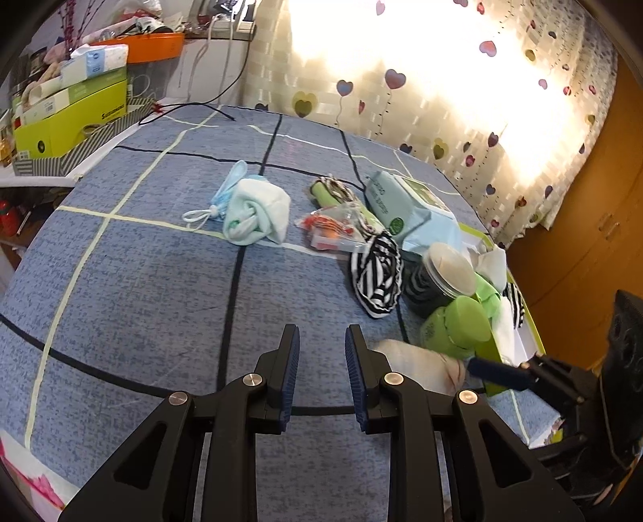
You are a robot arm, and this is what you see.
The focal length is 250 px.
Please tell me the depth of the plastic packet at 334,233 as seen from the camera. (Unit: cm)
Answer: 24
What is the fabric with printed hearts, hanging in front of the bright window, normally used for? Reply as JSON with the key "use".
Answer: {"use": "covering a window for privacy and to soften the light"}
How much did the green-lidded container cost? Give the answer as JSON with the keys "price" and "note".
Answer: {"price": null, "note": "The photo can't tell what it cost."}
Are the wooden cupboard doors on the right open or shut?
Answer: Shut
